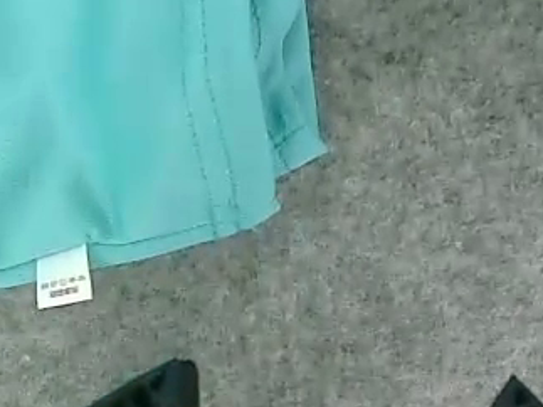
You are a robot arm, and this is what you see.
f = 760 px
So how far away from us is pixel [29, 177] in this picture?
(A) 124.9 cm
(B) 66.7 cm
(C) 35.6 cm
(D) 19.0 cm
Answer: (D)
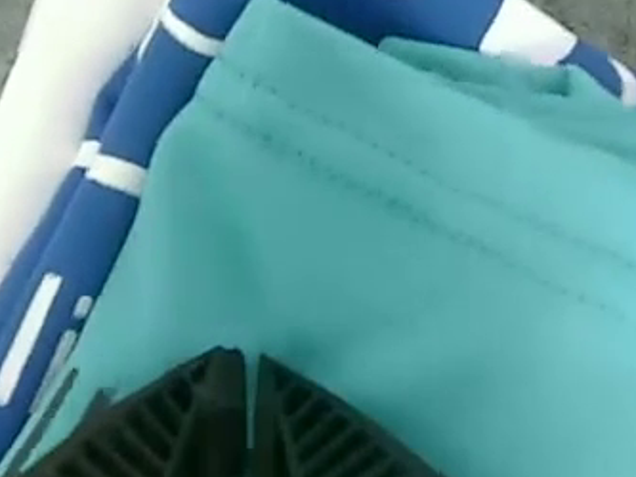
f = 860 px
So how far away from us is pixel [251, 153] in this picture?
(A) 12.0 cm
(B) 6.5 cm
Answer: (A)
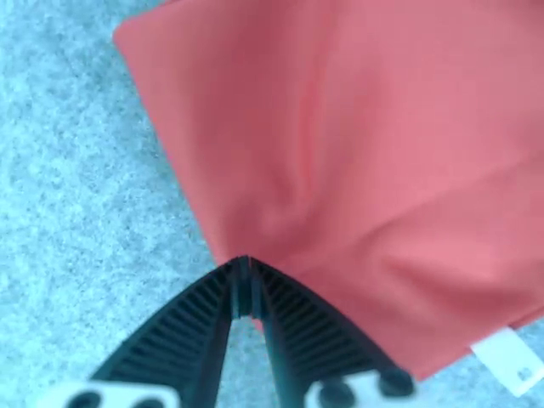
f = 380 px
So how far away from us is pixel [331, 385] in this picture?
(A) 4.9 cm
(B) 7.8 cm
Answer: (B)
